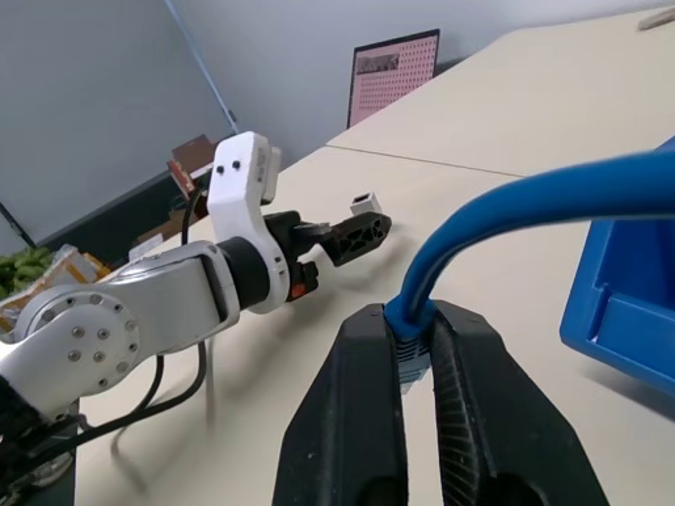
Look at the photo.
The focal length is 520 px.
What's the camera depth reading for the spot at [16, 330]? [cm] Leave out the unit. 25.4
Range to the spot at [176, 315]? [cm] Leave out the unit. 29.6
Tell me the distance from the viewpoint to the spot at [658, 417]. [cm] Leave out the unit. 19.2
How much more depth does the spot at [80, 349] have than the spot at [534, 422]? [cm] Leave out the unit. 19.4
Please identify which of the spot at [241, 188] and the spot at [146, 349] is nearest the camera. spot at [146, 349]
Distance from the spot at [146, 349] to the spot at [16, 330]? [cm] Leave out the unit. 6.2
